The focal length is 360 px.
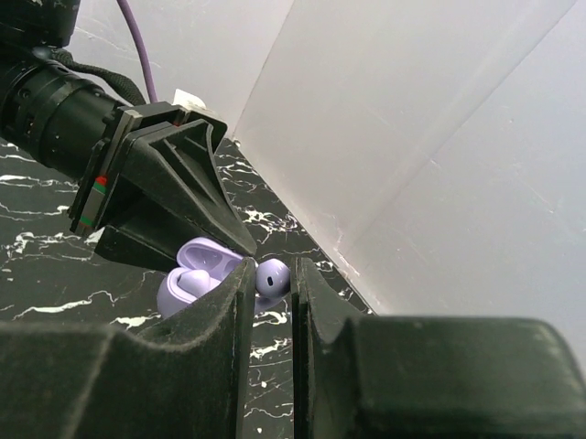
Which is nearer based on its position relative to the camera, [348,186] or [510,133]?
[510,133]

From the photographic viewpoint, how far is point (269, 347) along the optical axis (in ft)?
1.423

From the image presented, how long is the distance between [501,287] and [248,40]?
24.34 inches

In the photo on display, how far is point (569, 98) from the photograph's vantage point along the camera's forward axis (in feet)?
1.433

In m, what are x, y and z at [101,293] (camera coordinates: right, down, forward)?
(-0.204, 0.074, 0.378)

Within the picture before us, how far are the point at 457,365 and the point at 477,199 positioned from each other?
0.543 meters

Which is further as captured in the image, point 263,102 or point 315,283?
point 263,102

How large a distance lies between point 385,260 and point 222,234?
18.40 inches

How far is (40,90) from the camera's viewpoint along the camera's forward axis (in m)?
0.199

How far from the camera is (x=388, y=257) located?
60.7 centimetres

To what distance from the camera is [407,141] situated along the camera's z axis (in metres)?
0.574

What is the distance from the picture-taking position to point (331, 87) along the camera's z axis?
65.8cm

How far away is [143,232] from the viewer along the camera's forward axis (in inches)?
7.83

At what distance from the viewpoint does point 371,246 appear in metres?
0.627

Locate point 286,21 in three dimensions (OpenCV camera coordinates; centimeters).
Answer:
(-1.5, -40.3, 71.5)

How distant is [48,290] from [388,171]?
494 millimetres

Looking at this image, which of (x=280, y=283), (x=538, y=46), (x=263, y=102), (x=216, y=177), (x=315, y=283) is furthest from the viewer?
(x=263, y=102)

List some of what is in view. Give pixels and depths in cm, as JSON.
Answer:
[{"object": "pale purple earbud", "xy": [272, 279], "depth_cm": 14.6}]
